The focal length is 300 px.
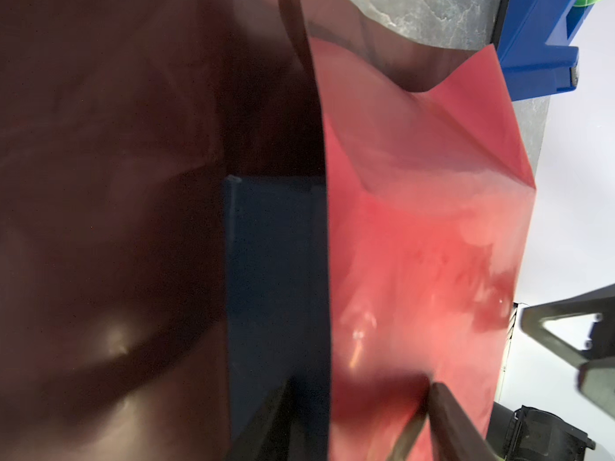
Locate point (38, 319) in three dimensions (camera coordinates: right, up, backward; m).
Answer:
(-0.069, -0.022, -0.089)

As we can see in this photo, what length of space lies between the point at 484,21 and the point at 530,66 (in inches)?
2.07

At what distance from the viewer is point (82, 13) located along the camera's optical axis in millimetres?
82

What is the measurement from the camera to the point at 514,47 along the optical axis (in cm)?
23.5

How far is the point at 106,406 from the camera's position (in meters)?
0.10

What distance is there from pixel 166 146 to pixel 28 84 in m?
0.03

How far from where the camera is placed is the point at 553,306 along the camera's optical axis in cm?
17.4

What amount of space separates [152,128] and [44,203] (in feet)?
0.10

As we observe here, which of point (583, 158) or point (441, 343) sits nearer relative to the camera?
point (441, 343)

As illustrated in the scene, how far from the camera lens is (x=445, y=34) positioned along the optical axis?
0.641ft

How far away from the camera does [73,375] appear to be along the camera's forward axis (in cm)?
9.6

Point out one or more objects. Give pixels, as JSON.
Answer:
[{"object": "gift box", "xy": [275, 270]}]

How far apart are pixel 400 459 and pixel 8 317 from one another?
0.354ft

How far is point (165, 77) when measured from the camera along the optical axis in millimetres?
95

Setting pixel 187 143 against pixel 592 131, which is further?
pixel 592 131

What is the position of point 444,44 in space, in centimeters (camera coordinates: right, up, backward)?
(9.5, 12.0, -19.6)

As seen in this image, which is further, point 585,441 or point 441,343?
point 585,441

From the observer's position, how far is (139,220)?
0.10 meters
